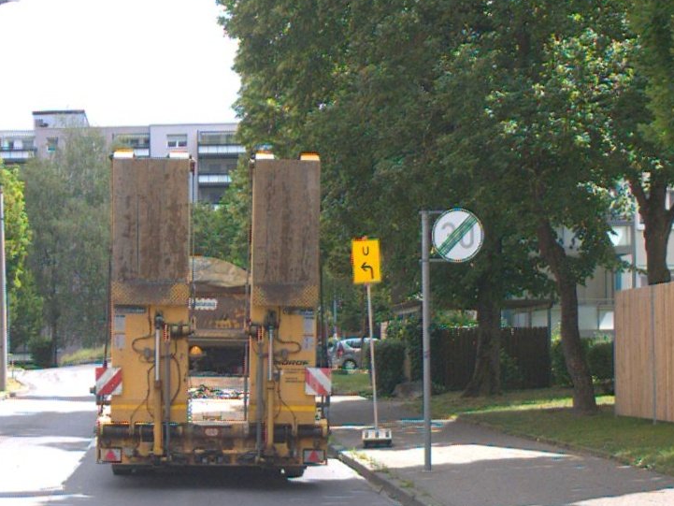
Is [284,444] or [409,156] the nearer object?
[284,444]

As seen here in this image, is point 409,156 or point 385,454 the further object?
point 409,156

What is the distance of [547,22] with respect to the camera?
954 inches

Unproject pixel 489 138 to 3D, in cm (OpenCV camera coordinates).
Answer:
(230, -164, 2331)

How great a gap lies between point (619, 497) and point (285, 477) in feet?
16.2

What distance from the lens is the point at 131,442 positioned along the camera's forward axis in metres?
15.8

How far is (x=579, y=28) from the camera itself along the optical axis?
24357mm

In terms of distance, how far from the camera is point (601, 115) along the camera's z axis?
2350cm

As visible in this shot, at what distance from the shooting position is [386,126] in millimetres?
24912

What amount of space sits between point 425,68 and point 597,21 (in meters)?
2.83

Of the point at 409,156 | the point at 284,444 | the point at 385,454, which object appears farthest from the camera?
the point at 409,156

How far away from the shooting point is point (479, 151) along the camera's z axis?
26.6 meters

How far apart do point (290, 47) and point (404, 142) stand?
808cm

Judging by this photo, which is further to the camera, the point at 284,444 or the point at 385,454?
the point at 385,454

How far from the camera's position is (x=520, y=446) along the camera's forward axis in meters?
21.0

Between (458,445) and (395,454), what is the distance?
1691 mm

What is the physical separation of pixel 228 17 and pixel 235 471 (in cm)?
1598

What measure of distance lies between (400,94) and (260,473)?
26.9ft

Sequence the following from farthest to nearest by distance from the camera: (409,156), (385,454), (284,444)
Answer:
(409,156), (385,454), (284,444)

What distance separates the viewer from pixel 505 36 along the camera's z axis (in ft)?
84.5

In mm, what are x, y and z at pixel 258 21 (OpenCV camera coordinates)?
(-1702, -4710, 32533)

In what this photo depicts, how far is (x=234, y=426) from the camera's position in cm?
1601

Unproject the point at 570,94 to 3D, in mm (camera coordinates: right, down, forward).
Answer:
(3504, -2262, 23289)
